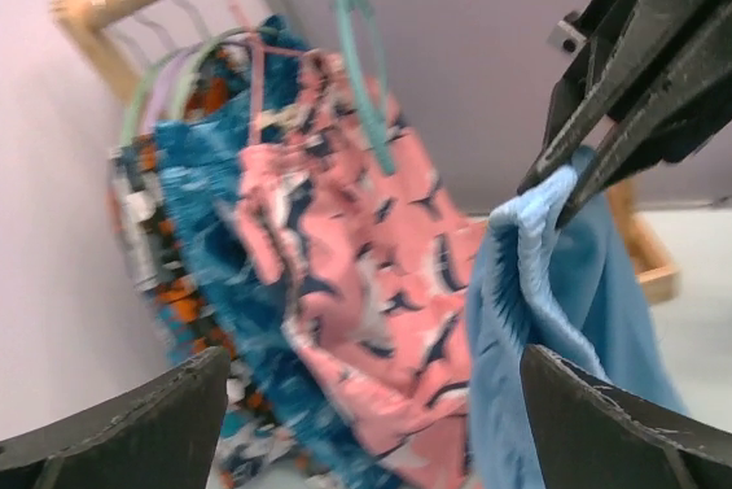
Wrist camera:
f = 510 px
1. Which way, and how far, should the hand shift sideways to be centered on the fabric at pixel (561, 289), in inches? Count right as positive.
+2.8
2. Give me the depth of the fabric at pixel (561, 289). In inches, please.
7.7
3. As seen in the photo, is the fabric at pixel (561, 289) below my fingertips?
no
